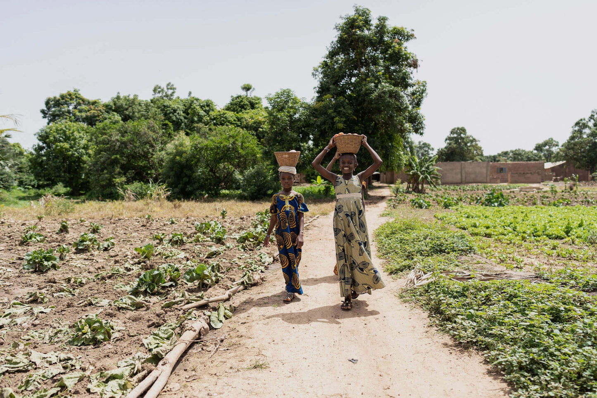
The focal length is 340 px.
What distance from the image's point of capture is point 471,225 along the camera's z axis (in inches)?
365

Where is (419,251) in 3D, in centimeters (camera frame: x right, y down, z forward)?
(233, 100, 647)

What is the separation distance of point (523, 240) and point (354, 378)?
21.7ft

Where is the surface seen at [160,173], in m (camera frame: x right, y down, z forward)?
(-9.75, -1.78, 23.78)

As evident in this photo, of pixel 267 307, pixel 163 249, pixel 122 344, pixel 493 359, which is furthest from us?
pixel 163 249

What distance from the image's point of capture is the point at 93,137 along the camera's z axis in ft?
84.2

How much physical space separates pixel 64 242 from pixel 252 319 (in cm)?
642

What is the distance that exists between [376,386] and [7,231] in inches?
424

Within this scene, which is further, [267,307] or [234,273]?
[234,273]

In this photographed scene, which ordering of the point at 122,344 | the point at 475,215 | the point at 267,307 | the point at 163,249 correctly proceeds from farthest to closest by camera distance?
the point at 475,215 → the point at 163,249 → the point at 267,307 → the point at 122,344

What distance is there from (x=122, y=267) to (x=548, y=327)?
255 inches

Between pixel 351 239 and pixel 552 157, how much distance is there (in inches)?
2803

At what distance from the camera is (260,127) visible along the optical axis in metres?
32.8

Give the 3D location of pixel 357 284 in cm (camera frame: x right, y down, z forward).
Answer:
(78, 113, 448)

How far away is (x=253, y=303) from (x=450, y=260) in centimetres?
338

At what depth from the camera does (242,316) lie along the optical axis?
4.43m

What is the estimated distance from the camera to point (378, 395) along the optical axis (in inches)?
107

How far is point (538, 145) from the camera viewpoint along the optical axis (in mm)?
65500

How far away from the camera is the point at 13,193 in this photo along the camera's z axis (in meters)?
30.0

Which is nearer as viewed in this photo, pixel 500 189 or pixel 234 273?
pixel 234 273

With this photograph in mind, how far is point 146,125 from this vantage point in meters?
24.5

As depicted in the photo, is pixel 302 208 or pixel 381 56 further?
pixel 381 56

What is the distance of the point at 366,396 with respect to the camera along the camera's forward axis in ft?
8.91
